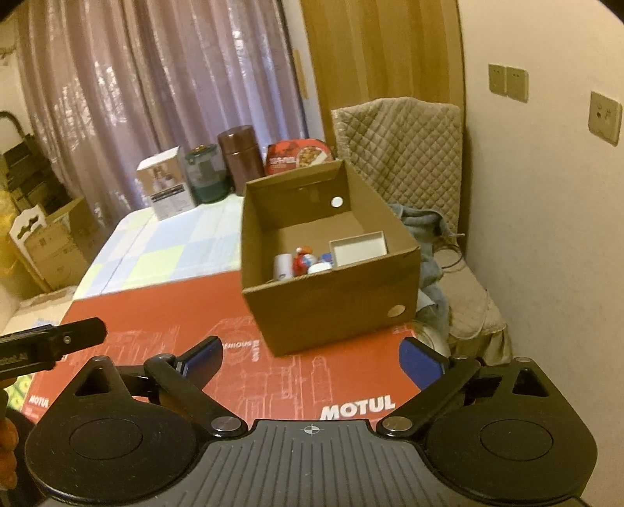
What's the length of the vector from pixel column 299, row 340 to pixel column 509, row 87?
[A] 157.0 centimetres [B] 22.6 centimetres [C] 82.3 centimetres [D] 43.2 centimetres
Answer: [C]
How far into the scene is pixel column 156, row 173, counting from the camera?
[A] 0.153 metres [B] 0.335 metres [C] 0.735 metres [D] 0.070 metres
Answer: [C]
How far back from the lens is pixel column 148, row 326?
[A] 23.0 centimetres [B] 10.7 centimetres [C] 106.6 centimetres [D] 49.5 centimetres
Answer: [D]
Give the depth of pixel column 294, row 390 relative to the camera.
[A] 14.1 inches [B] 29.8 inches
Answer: [A]
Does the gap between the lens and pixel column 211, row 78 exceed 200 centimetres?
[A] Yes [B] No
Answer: [B]
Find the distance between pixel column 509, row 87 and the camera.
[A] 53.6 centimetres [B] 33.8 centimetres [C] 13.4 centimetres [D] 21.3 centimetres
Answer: [A]
